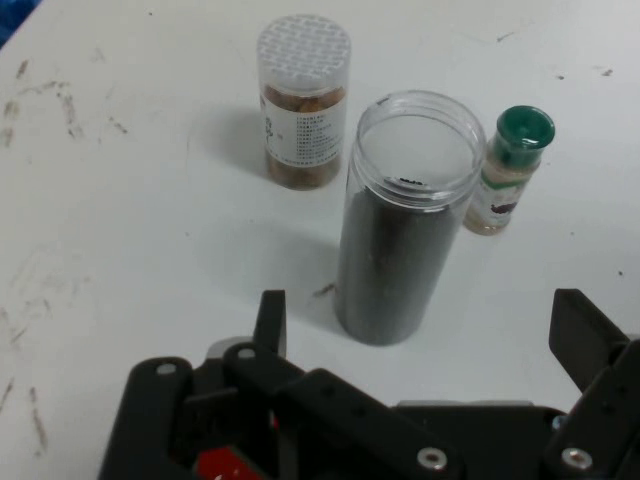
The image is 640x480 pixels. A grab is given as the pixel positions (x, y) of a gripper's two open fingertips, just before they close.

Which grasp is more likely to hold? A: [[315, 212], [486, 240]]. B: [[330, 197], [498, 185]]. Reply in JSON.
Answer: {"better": "B", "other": "slips"}

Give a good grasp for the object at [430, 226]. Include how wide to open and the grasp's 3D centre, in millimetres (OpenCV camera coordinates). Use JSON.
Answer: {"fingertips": [[332, 160], [494, 197]], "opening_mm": 84, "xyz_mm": [47, -31, 308]}

